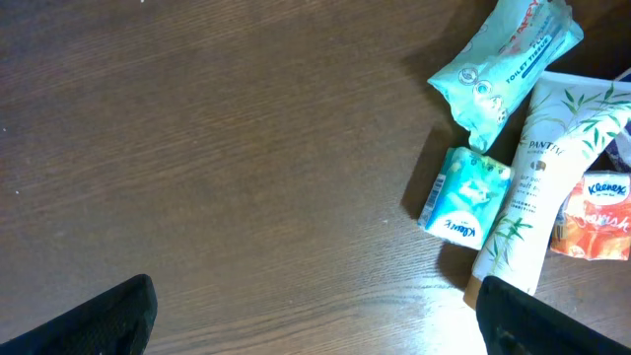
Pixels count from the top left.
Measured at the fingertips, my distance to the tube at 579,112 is 27.0 centimetres.
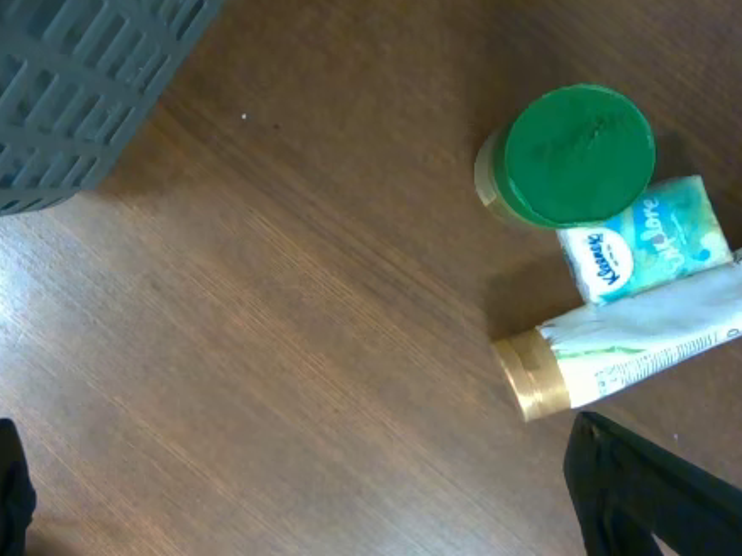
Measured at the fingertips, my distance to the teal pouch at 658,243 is 28.3 centimetres.
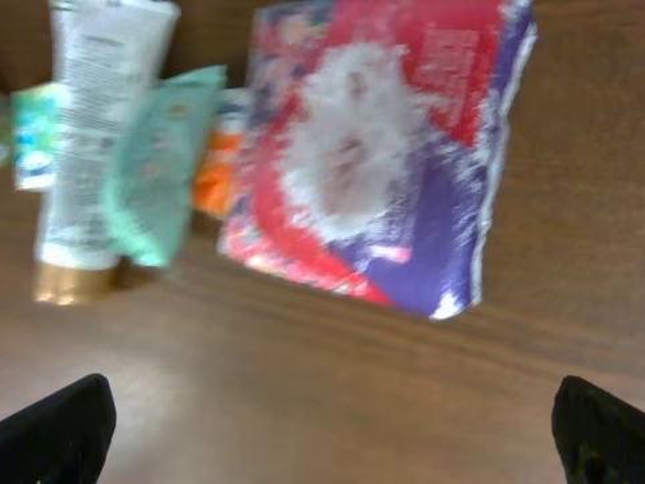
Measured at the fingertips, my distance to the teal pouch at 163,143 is 20.2 centimetres.
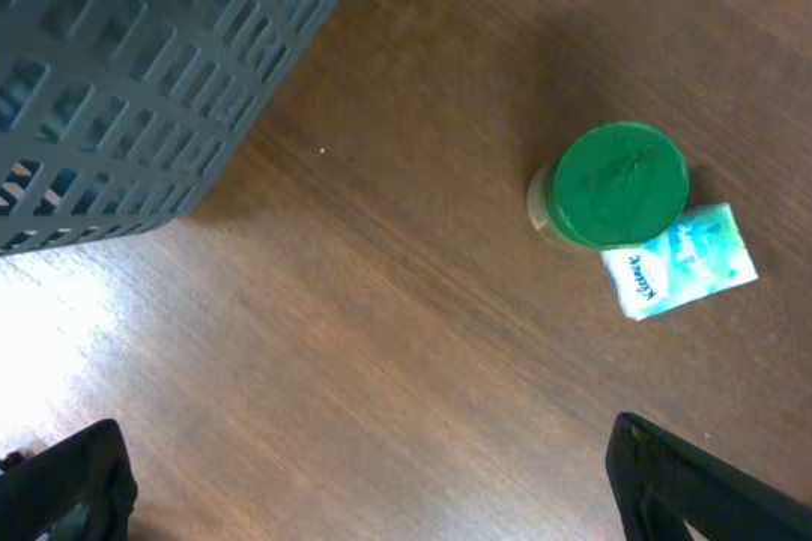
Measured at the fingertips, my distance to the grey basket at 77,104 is 17.4 centimetres.
